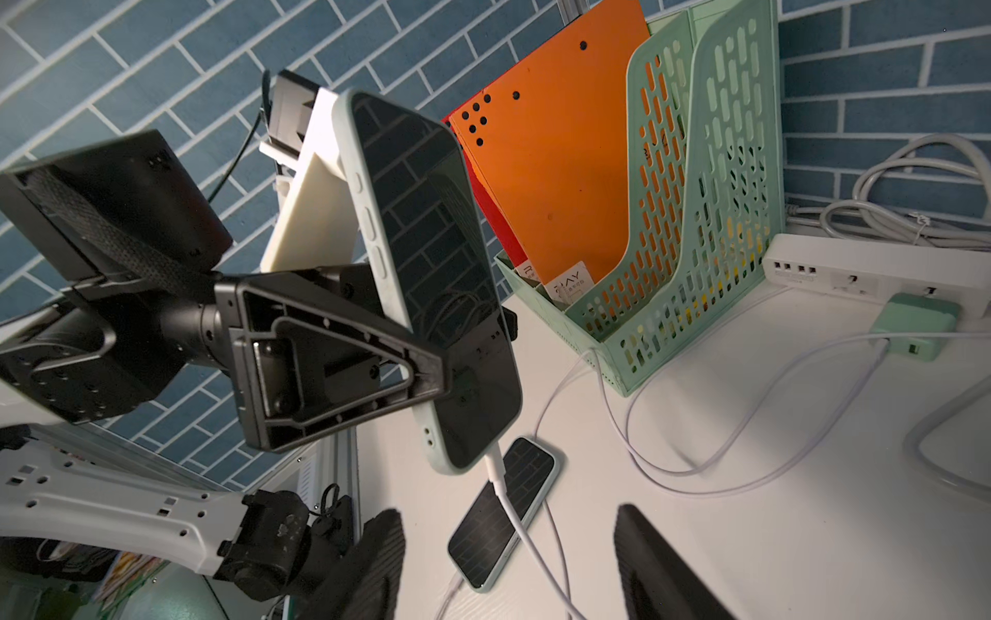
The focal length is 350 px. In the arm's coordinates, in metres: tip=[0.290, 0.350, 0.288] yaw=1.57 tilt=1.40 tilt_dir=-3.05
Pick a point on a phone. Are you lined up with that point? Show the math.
Phone: pixel (428, 278)
Spot straight below the gripper: below the image
Offset right in the image ≈ -0.012 m
Offset up in the image ≈ 0.071 m
Image right, in the arm's axes = (cos(yaw), sin(yaw)) = (cos(1.57), sin(1.57)) = (0.001, 1.000)
Image up, in the arm's axes = (-sin(yaw), cos(yaw)) = (-1.000, 0.001)
Move = offset right × image right + offset up × image up = -0.012 × (0.001, 1.000) + 0.071 × (-1.000, 0.001) = (-0.071, -0.012) m
New position = tip + move = (0.290, 0.350) + (-0.071, -0.012) = (0.219, 0.338) m
Distance to move = √((-0.071)² + (-0.012)²) = 0.072 m
Lined up (within 0.02 m)? 0.072 ≥ 0.02, so no
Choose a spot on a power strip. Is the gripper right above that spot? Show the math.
Power strip: pixel (879, 268)
Spot straight below the gripper: below the image
Offset right in the image ≈ 0.277 m
Offset up in the image ≈ 0.236 m
Image right, in the arm's axes = (cos(yaw), sin(yaw)) = (cos(1.57), sin(1.57)) = (0.001, 1.000)
Image up, in the arm's axes = (-sin(yaw), cos(yaw)) = (-1.000, 0.001)
Move = offset right × image right + offset up × image up = 0.277 × (0.001, 1.000) + 0.236 × (-1.000, 0.001) = (-0.236, 0.277) m
New position = tip + move = (0.290, 0.350) + (-0.236, 0.277) = (0.054, 0.627) m
Distance to move = √((-0.236)² + 0.277²) = 0.364 m
Lined up (within 0.02 m)? 0.364 ≥ 0.02, so no
